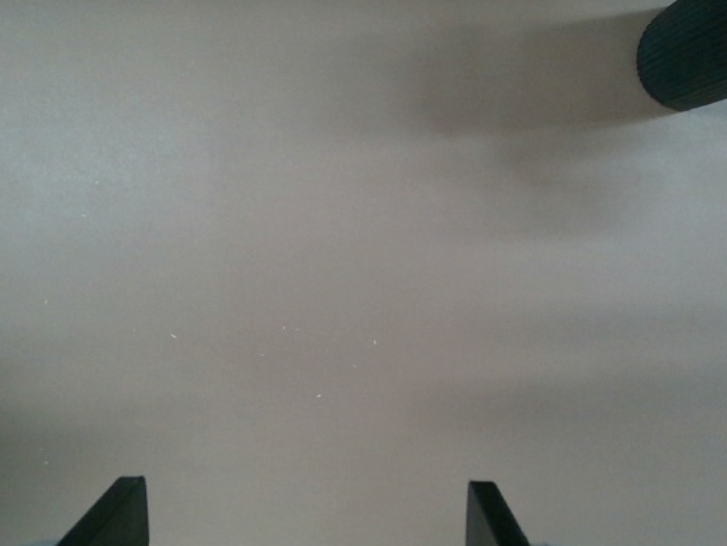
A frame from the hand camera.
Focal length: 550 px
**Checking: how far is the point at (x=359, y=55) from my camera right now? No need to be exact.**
51 centimetres

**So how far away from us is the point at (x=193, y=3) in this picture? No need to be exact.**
50 centimetres

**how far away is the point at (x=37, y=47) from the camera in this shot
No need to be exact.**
50 centimetres

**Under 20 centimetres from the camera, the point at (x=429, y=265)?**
no

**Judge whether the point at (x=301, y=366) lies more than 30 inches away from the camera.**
no

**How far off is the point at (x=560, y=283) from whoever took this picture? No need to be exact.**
54 centimetres

